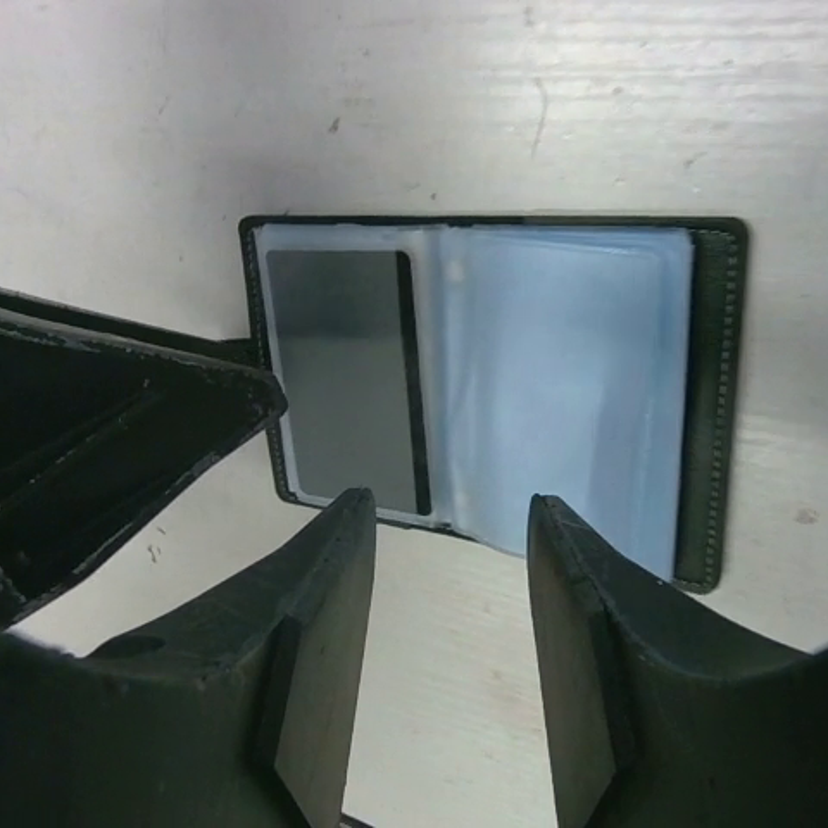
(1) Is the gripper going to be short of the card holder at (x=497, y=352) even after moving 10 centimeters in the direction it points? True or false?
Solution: false
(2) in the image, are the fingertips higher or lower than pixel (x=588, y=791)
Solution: higher
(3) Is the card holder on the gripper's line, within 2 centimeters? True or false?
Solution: false
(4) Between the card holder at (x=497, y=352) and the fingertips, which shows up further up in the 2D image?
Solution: the card holder at (x=497, y=352)
